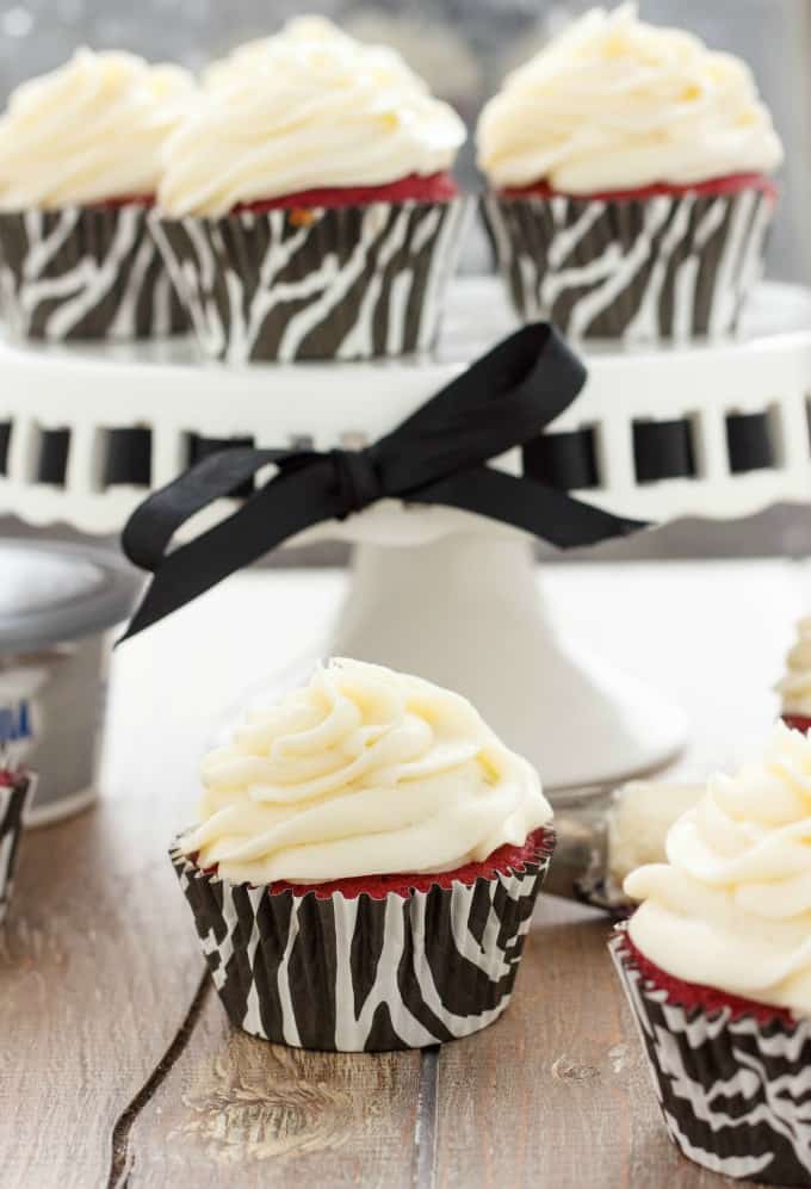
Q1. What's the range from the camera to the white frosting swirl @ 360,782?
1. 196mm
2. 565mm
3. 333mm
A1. 2

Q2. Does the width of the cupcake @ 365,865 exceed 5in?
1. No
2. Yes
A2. 1

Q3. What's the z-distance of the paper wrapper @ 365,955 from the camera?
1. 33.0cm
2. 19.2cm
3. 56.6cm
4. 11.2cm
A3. 3

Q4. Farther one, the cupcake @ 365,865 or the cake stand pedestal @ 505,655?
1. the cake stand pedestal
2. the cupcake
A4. 1

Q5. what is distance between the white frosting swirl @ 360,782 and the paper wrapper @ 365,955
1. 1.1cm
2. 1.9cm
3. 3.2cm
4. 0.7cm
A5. 3

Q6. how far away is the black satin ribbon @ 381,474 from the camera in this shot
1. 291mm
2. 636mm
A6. 2

